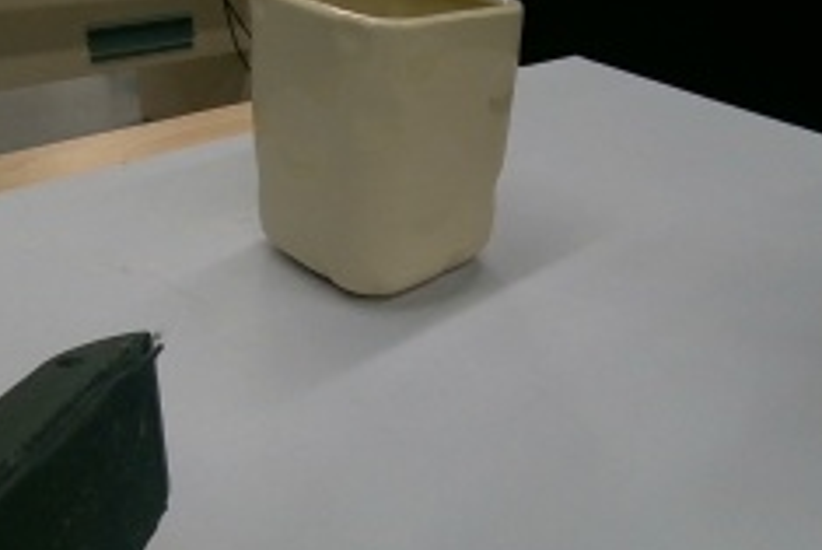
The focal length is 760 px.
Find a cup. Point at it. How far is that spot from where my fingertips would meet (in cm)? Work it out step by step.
Where the fingertips would meet: at (485, 369), depth ≈ 11.4 cm
Cup: at (383, 124), depth ≈ 25.5 cm
Forward = object depth − fingertip depth = 25.5 − 11.4 = 14.1 cm
Right of the fingertips ≈ -2.2 cm
Down from the fingertips ≈ -7.3 cm
Straight-line distance = √(forward² + right² + down²) = √(14.1² + (-2.2)² + (-7.3)²) = 16.0 cm
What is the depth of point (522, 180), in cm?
41.6
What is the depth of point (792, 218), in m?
0.397
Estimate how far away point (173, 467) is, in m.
0.222
